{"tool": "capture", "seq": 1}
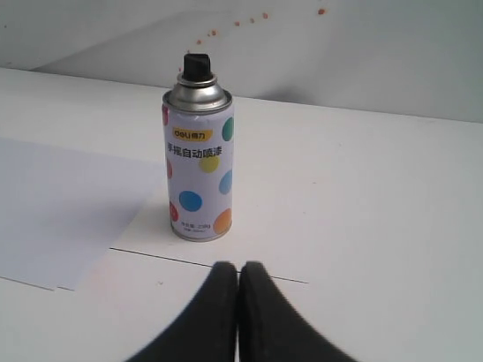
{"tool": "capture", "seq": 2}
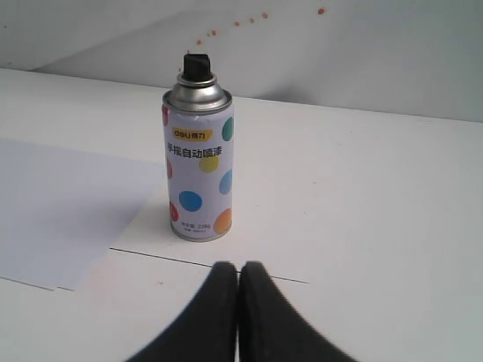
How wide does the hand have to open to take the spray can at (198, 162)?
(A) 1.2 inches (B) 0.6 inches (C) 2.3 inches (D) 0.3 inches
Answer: C
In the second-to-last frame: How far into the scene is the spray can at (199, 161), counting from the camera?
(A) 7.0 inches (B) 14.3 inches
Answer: B
